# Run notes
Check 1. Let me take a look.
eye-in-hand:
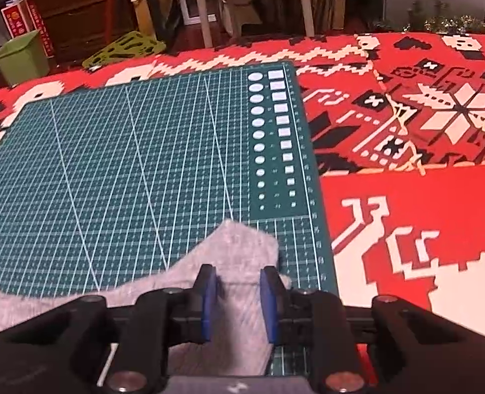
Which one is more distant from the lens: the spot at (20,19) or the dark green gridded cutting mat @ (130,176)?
The spot at (20,19).
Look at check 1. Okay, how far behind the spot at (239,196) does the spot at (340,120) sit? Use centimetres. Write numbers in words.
Four centimetres.
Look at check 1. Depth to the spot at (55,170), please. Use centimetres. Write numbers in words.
Twenty-seven centimetres.
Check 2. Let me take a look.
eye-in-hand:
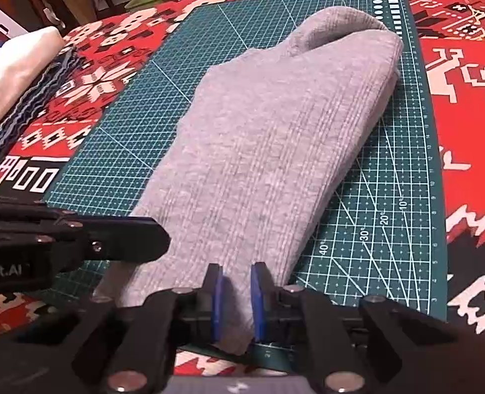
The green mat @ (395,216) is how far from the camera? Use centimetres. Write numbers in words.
Nineteen centimetres.
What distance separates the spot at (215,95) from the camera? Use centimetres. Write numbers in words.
Twenty-four centimetres.
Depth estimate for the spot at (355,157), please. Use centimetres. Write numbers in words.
Twenty centimetres.
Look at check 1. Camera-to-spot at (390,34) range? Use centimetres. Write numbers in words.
Thirty-five centimetres.
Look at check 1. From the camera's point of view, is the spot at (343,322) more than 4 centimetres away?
Yes.
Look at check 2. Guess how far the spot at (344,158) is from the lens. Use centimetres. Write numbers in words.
Nineteen centimetres.
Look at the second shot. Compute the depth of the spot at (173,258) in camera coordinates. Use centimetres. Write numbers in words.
Seventeen centimetres.
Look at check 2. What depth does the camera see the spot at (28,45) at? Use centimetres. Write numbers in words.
Forty-one centimetres.
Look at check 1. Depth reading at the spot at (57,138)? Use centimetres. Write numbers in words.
Thirty centimetres.
